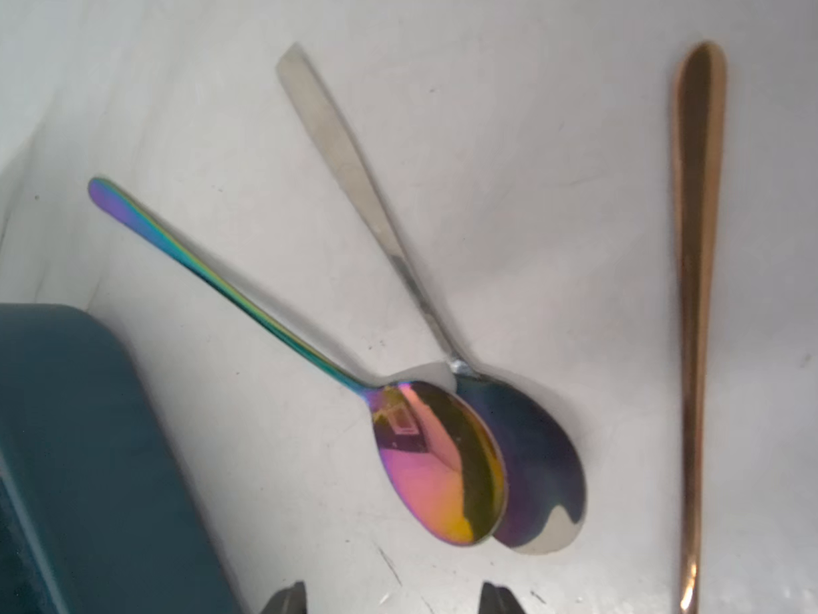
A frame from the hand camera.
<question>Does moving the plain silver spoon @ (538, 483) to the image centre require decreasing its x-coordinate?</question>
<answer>yes</answer>
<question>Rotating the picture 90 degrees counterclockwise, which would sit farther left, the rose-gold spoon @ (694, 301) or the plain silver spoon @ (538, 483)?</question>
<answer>the rose-gold spoon</answer>
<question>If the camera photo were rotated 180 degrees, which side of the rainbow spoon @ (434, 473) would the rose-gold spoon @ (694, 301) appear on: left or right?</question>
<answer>left</answer>
